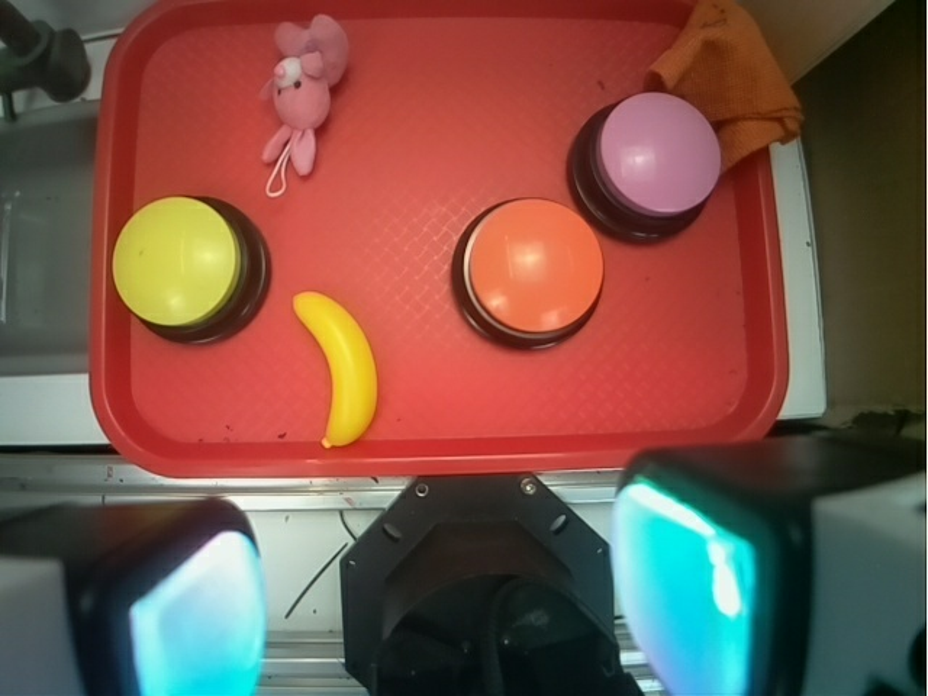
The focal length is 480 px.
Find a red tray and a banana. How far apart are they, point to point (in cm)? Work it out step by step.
Red tray: at (437, 421), depth: about 28.0 cm
Banana: at (344, 367), depth: about 26.1 cm
Offset across the image: about 6.0 cm
Depth offset = 28.0 - 26.1 = 1.9 cm
Total distance = sqrt(offset across the image^2 + depth offset^2) = sqrt(6.0^2 + 1.9^2) = 6.3 cm
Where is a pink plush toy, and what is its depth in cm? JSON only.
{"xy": [302, 87], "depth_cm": 26.5}
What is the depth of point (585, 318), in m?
0.26
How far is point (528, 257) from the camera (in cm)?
25.2
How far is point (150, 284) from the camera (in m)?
0.25
